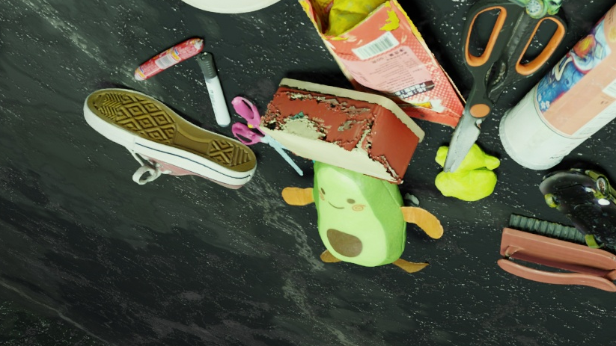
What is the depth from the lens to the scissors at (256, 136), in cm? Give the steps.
Opposite edges: (242, 96), (298, 174)
Physical size parallel to the image plane ≈ 12.4 cm
Size in the image = √((298 − 242)² + (174 − 96)²) = 96 px
Focal length ≈ 690 px
Depth = focal length × physical size / size in the image = 690 × 12.4 / 96 = 89.1 cm
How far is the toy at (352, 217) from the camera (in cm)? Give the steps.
Opposite edges: (281, 193), (440, 238)
Physical size parallel to the image plane ≈ 20.9 cm
Size in the image = √((440 − 281)² + (238 − 193)²) = 165 px
Depth = focal length × physical size / size in the image = 690 × 20.9 / 165 = 87.4 cm
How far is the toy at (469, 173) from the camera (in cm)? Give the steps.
Opposite edges: (435, 161), (500, 161)
Physical size parallel to the image plane ≈ 7.6 cm
Size in the image = 500 − 435 = 65 px
Depth = focal length × physical size / size in the image = 690 × 7.6 / 65 = 80.7 cm
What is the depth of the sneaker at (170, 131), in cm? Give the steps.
Opposite edges: (85, 102), (245, 184)
Physical size parallel to the image plane ≈ 24.4 cm
Size in the image = √((245 − 85)² + (184 − 102)²) = 180 px
Depth = focal length × physical size / size in the image = 690 × 24.4 / 180 = 93.5 cm
